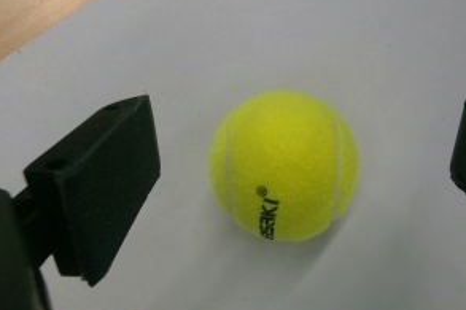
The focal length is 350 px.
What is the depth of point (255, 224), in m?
0.136
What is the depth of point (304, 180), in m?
0.126
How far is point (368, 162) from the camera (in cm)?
19.3
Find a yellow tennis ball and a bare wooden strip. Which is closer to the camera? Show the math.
Yellow tennis ball: at (283, 164), depth ≈ 12.5 cm
Bare wooden strip: at (18, 7), depth ≈ 24.3 cm
Comparison: 12.5 < 24.3
Closer: yellow tennis ball
